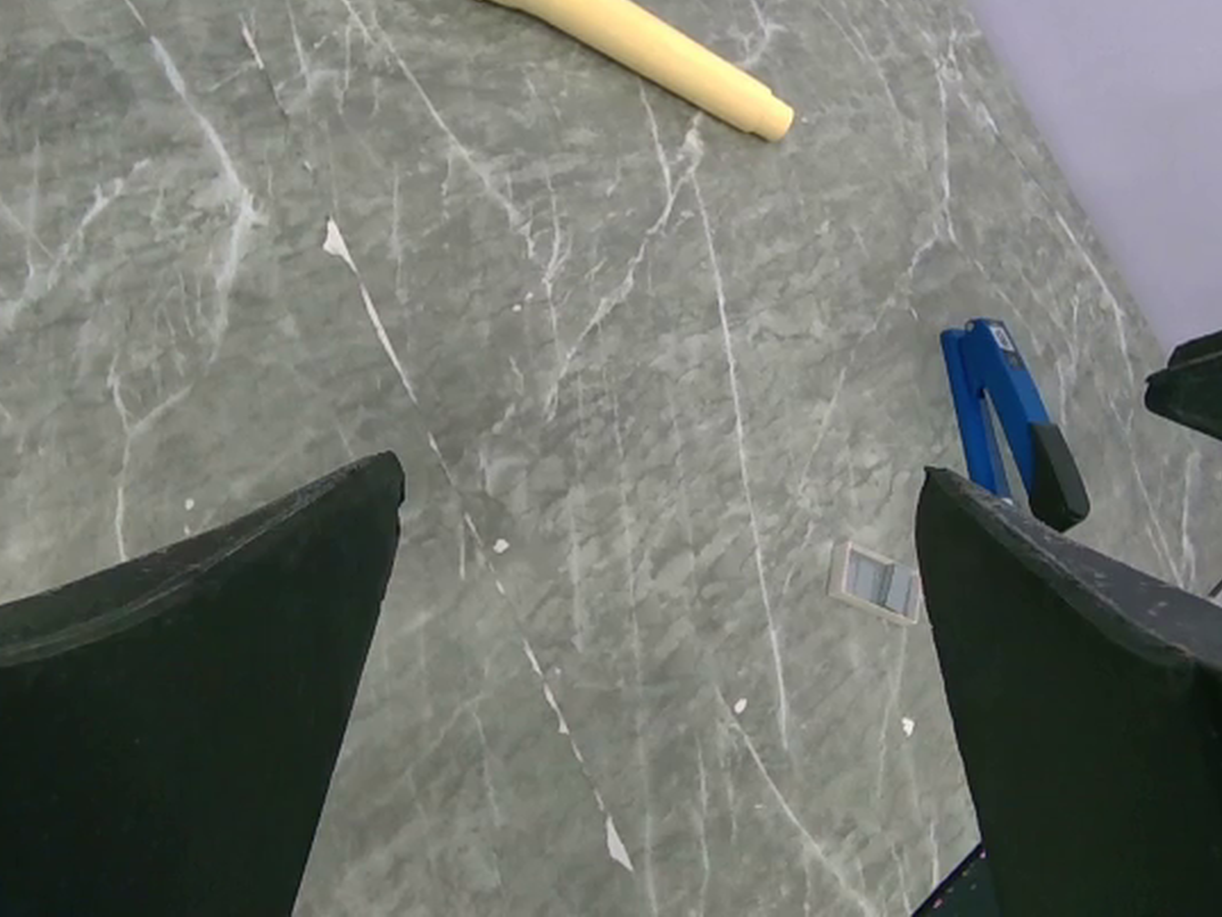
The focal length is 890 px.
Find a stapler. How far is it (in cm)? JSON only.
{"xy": [984, 365], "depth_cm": 57.6}
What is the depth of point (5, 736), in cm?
6.4
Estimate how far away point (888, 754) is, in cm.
46.8
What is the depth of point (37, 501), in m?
0.325
